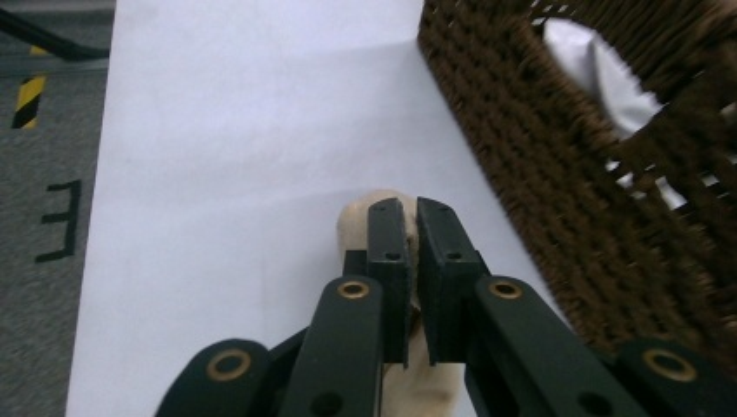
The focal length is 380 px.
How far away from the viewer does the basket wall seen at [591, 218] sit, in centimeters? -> 15.1
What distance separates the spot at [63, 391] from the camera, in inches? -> 27.1
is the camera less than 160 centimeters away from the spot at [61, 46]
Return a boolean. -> true
